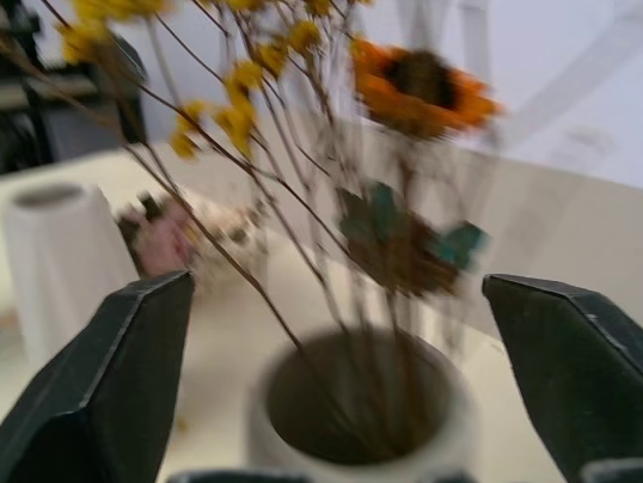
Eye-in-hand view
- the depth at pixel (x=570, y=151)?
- 579mm
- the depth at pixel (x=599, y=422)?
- 71mm
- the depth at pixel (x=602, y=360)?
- 70mm
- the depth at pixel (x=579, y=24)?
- 531mm
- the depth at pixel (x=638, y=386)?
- 64mm
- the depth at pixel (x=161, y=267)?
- 378mm
